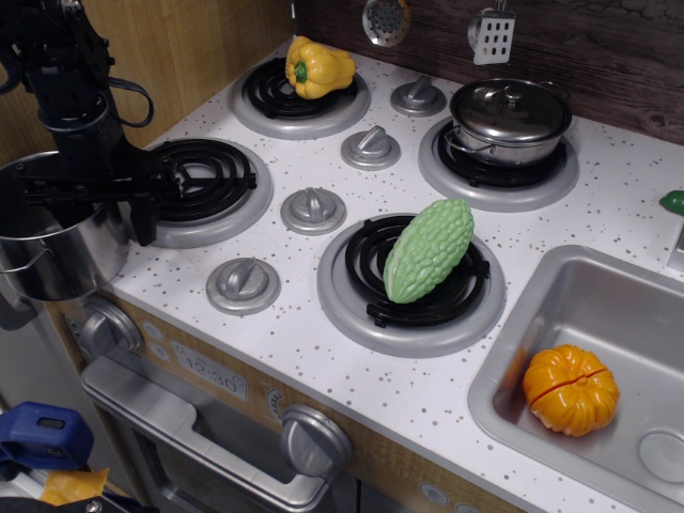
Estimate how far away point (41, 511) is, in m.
0.255
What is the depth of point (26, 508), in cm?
25.6
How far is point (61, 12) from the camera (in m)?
0.324
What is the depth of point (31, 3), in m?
0.302
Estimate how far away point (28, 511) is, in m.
0.255
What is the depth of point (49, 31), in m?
0.320
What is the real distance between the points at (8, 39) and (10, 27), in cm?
1.9
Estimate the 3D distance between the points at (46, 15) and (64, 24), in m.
0.021
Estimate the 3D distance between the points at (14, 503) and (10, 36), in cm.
22.1
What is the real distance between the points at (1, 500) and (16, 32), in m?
0.217
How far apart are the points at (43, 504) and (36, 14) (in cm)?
21.4
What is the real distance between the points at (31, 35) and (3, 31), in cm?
1.3
